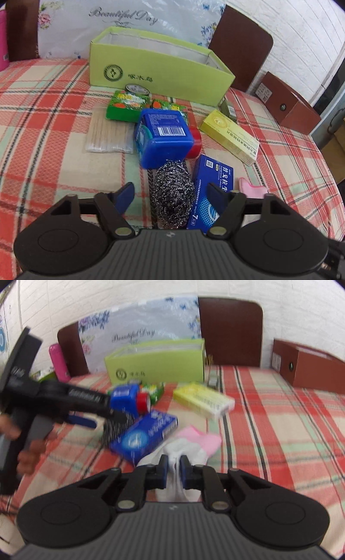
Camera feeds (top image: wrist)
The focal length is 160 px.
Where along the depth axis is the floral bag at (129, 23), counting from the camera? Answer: about 298 mm
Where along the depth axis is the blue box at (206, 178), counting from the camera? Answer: about 195 mm
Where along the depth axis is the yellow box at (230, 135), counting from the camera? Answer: about 271 mm
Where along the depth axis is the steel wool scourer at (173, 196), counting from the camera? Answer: about 134 mm
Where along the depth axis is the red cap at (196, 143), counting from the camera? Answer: about 197 mm
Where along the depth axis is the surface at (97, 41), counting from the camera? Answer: about 221 mm
